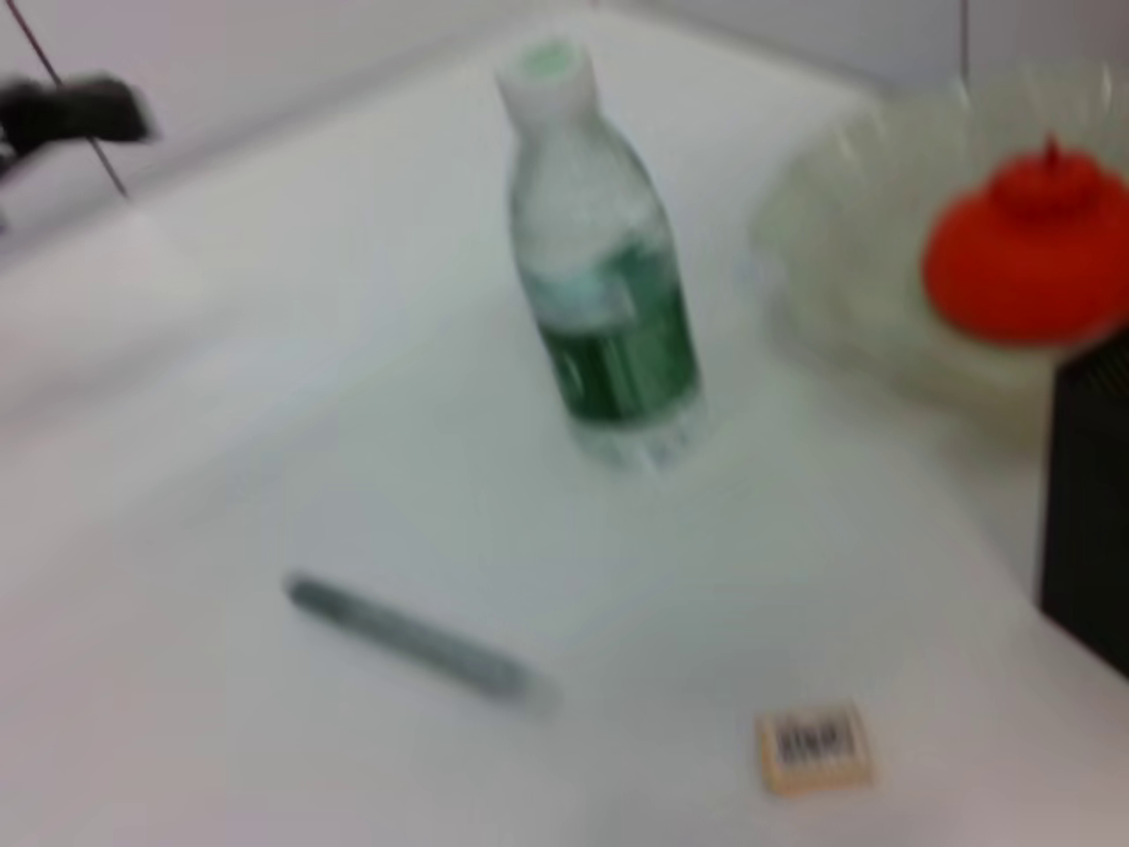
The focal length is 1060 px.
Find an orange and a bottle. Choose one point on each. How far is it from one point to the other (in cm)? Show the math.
Orange: pixel (1032, 246), depth ≈ 42.0 cm
Bottle: pixel (600, 293), depth ≈ 38.6 cm
Offset across the image ≈ 17.0 cm
Depth offset = 42.0 − 38.6 = 3.4 cm
Total distance = √(offset across the image² + depth offset²) = √(17.0² + 3.4²) = 17.3 cm
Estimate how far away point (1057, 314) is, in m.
0.422
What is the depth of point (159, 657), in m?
0.431
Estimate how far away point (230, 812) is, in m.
0.369
